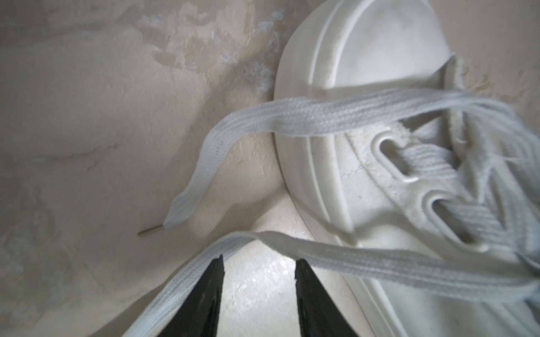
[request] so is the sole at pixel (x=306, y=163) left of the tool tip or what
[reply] no
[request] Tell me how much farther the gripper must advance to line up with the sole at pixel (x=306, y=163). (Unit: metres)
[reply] approx. 0.02 metres
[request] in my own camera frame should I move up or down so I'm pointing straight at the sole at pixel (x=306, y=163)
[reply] up
